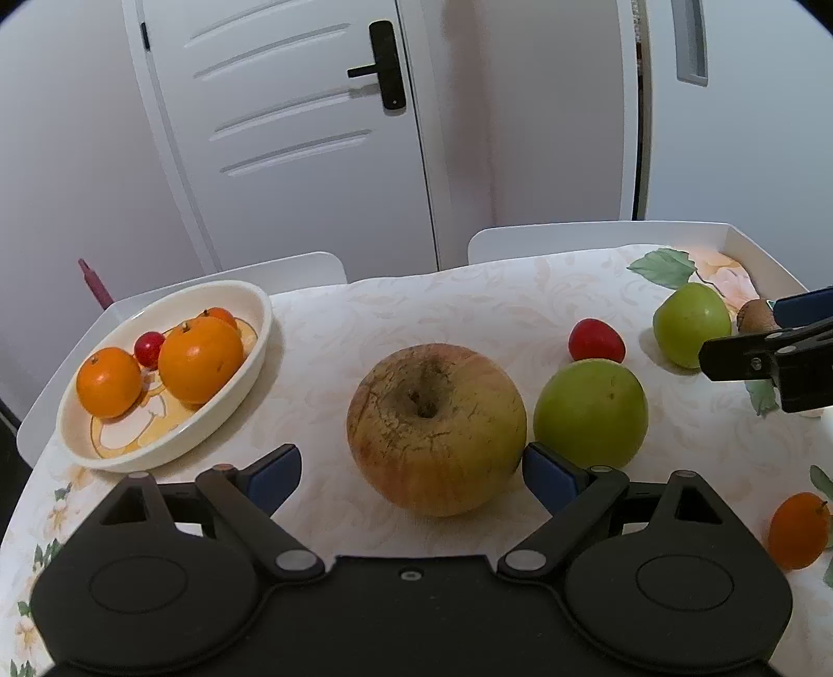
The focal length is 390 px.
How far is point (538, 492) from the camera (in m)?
0.12
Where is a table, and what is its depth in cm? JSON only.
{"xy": [468, 291], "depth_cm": 29.3}
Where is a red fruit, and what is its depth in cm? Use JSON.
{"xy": [596, 341], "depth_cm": 20.3}
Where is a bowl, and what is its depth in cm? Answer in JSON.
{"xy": [250, 359], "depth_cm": 21.5}
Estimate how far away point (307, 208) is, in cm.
111.3
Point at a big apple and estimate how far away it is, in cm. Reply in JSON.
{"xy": [436, 427], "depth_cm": 13.2}
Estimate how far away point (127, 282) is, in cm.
82.7
